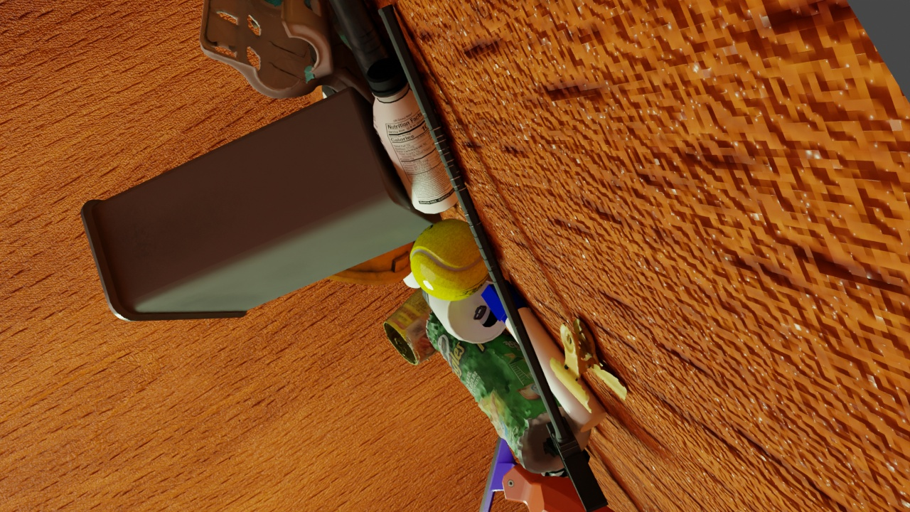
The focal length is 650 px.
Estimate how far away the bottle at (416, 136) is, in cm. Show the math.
Edge pixels: (374, 63), (437, 214)
Physical size across the line of sight ~ 10.9 cm
Size in pixels = sqrt((437 - 374)**2 + (214 - 63)**2) = 164 px
Distance from the camera = focal length * physical size / size in pixels = 650 * 10.9 / 164 = 43.2 cm
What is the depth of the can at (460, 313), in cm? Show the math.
Edge pixels: (424, 292), (505, 328)
Physical size across the line of sight ~ 8.3 cm
Size in pixels = sqrt((505 - 424)**2 + (328 - 292)**2) = 89 px
Distance from the camera = focal length * physical size / size in pixels = 650 * 8.3 / 89 = 60.6 cm
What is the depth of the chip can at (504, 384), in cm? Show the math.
Edge pixels: (432, 313), (550, 475)
Physical size across the line of sight ~ 19.5 cm
Size in pixels = sqrt((550 - 432)**2 + (475 - 313)**2) = 200 px
Distance from the camera = focal length * physical size / size in pixels = 650 * 19.5 / 200 = 63.4 cm
